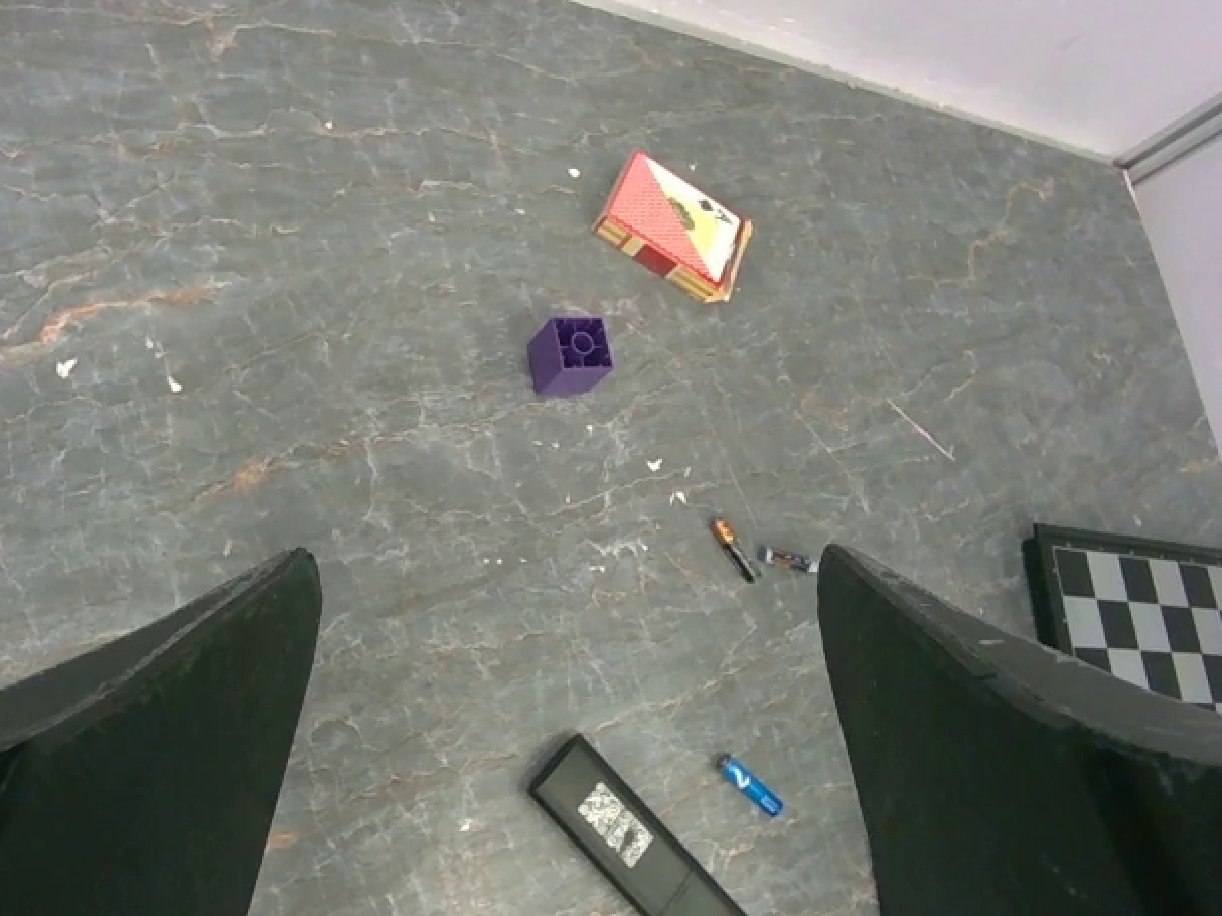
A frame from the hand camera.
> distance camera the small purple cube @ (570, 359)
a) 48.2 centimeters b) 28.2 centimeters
a) 48.2 centimeters
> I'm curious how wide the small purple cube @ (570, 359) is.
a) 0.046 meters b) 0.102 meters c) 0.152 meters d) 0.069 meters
a) 0.046 meters
